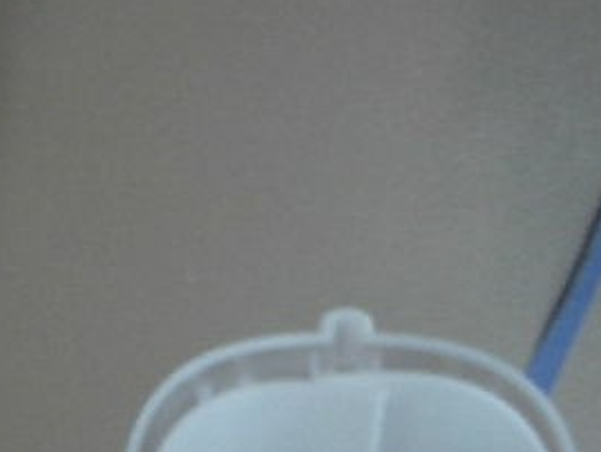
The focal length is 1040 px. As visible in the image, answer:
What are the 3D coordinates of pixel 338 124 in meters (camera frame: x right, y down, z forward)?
(0.009, -0.023, 0.236)

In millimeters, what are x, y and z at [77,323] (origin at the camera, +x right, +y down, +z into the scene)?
(-55, 24, 255)

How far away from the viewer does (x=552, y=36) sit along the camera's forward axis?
0.768ft

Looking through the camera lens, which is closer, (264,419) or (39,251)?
(264,419)

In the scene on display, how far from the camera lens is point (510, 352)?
0.294 m

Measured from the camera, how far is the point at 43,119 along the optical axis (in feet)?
0.714

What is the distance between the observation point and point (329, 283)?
267mm

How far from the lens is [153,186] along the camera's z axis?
234mm

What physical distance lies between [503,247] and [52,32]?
0.425 feet

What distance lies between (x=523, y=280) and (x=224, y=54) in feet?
0.359

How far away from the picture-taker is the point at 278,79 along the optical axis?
22.6 centimetres

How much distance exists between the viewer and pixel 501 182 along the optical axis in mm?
255

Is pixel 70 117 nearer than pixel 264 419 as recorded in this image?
No

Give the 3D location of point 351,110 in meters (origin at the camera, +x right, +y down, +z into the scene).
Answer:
(0.012, -0.026, 0.235)

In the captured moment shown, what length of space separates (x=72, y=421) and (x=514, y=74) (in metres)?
0.143

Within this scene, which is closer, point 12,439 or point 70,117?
point 70,117

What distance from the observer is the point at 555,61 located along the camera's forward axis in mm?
239

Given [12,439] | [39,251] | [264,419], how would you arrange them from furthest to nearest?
1. [12,439]
2. [39,251]
3. [264,419]

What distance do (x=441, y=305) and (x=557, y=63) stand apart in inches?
2.90

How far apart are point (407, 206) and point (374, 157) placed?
0.058 feet

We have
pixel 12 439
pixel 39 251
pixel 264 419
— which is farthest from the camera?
pixel 12 439

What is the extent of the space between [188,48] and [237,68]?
1.2 centimetres

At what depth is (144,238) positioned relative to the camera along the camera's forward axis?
246 millimetres
